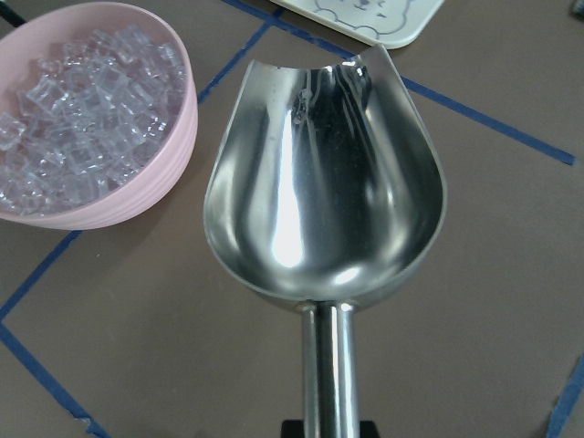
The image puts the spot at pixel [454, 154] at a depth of 37.0 centimeters.
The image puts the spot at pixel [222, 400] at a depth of 31.9 centimeters.
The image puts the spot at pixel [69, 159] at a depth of 35.2 centimeters.
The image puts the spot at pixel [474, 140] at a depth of 37.3 centimeters.
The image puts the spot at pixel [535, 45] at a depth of 40.1 centimeters.
